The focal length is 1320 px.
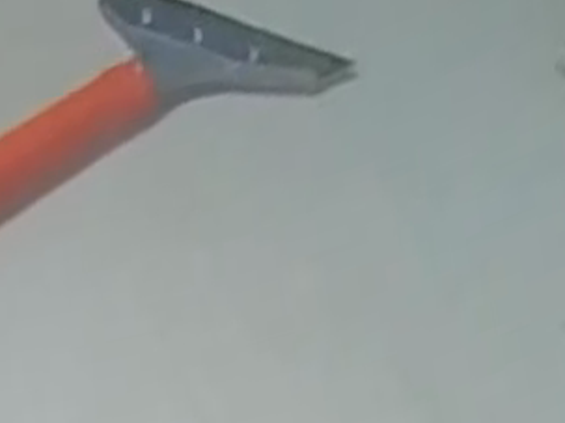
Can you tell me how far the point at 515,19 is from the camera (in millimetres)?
521

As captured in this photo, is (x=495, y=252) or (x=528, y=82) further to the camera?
(x=528, y=82)

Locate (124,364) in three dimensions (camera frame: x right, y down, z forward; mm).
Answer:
(-51, 49, 420)

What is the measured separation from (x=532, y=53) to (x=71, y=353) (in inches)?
8.26

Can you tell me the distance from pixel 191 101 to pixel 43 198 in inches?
2.57

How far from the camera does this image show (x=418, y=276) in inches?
17.38

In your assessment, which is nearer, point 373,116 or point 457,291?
point 457,291

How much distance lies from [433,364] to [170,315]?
85mm

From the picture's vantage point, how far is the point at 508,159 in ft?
1.549

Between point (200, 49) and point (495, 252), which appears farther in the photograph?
point (200, 49)

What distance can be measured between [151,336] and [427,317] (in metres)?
0.089

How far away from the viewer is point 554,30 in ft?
1.697

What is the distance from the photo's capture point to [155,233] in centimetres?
45.3

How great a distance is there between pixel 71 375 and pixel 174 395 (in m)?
0.036

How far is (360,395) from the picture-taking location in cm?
41.0

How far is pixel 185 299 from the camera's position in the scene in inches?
17.08

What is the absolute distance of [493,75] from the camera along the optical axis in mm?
498

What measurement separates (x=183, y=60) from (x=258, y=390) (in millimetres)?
140

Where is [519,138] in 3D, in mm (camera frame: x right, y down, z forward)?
(83, -26, 480)

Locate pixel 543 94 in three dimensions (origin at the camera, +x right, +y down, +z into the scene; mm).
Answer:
(94, -43, 495)

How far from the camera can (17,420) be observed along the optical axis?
410mm
